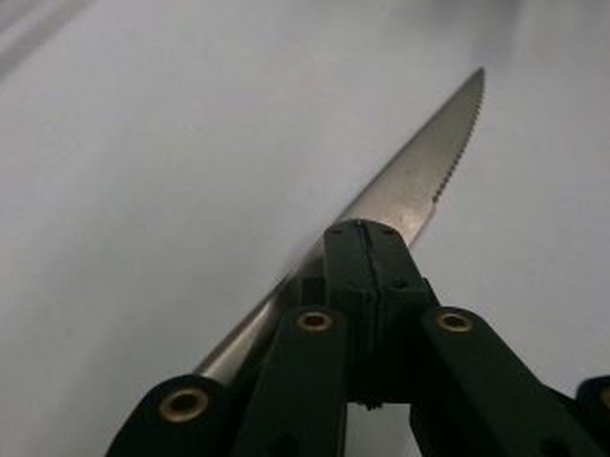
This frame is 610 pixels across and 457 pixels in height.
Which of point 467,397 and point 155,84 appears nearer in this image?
point 467,397

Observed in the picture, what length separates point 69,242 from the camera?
11.4 centimetres

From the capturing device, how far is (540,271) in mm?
118

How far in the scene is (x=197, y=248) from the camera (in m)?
0.115

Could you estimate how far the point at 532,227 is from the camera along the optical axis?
0.125 metres

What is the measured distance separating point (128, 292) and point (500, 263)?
103mm

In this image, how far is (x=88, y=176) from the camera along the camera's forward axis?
12.4cm

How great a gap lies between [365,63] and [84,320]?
12.6 centimetres

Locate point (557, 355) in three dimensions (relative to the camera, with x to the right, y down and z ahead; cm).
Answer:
(6.7, 3.4, 10.6)

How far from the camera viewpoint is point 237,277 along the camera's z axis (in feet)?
0.367

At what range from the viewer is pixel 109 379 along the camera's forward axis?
3.84 inches

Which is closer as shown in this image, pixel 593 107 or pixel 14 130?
pixel 14 130

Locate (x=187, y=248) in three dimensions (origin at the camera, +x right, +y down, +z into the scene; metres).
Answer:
(-0.032, 0.006, 0.115)

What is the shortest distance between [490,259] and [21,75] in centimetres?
16.2

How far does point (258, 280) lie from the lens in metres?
0.112

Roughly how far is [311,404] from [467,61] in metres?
0.154

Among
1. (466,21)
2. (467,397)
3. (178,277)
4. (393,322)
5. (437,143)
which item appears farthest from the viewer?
(466,21)

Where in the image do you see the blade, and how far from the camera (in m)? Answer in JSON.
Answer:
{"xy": [414, 179], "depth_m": 0.130}
